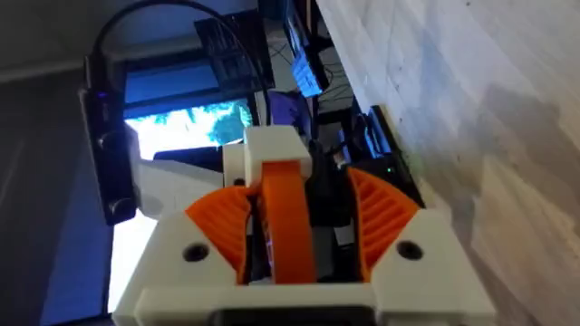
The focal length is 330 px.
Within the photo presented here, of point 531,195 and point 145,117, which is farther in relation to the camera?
point 145,117

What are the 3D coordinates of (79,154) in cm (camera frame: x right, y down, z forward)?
(-201.6, -3.8, 311.2)

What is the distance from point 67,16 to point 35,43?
0.50 meters

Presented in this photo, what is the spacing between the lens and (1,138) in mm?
3201

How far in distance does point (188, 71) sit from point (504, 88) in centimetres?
382.6

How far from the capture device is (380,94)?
41.3 cm

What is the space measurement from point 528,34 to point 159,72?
12.964 feet

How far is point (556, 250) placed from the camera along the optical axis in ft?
0.61

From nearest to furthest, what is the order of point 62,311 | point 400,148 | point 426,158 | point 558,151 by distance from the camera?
point 558,151 < point 426,158 < point 400,148 < point 62,311

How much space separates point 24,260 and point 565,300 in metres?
3.39

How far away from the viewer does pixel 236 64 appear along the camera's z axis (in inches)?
80.60

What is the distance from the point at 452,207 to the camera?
29.0 cm

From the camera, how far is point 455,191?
0.28 m

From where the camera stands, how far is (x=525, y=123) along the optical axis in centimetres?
19.0

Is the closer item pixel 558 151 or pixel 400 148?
pixel 558 151

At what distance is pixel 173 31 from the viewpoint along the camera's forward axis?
11.244 feet

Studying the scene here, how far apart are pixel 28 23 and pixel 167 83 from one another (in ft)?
4.24

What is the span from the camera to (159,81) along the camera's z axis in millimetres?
3654

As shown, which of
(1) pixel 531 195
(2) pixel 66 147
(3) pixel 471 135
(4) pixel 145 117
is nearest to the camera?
(1) pixel 531 195

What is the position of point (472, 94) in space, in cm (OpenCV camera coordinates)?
(12.5, -4.5, 23.2)

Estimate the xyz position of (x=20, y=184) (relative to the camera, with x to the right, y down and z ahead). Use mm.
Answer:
(-2436, 231, 2949)

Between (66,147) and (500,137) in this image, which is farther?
(66,147)

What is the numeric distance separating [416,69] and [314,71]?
1.884 feet
